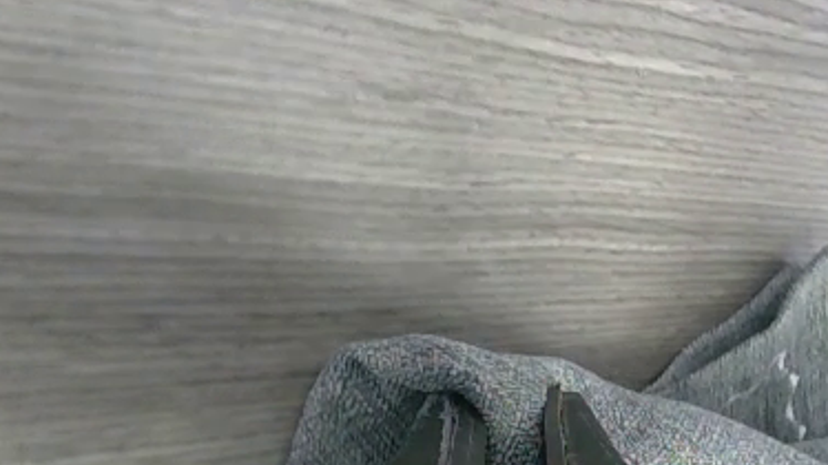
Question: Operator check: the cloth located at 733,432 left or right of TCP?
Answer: Right

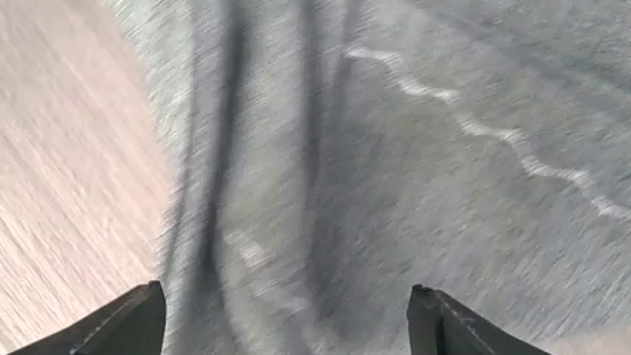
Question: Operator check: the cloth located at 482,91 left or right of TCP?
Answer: Right

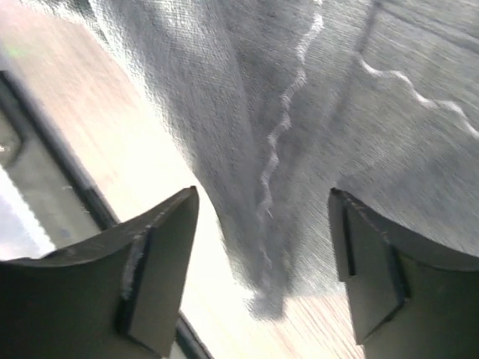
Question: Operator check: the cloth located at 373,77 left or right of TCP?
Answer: Right

